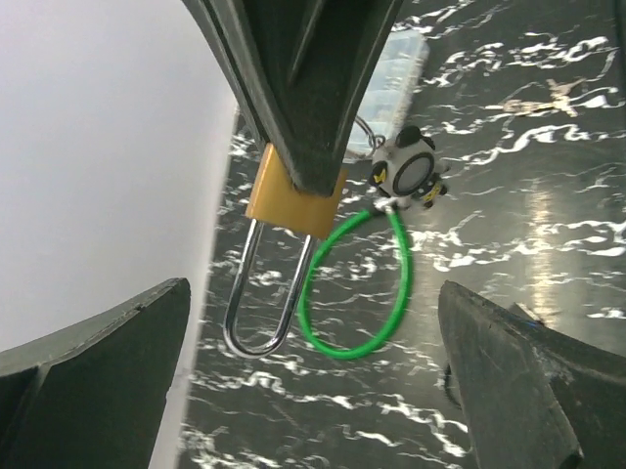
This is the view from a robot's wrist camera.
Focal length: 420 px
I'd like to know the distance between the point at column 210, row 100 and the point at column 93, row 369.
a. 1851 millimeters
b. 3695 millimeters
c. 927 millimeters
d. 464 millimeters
c.
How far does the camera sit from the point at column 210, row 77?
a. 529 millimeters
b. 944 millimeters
b.
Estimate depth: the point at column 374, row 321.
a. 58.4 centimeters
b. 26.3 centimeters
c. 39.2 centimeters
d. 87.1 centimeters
a.
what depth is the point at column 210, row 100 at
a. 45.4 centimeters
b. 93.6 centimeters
b.
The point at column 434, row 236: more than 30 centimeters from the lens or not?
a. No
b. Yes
b.
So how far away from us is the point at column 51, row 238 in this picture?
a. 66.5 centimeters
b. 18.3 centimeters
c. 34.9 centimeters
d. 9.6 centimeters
a.
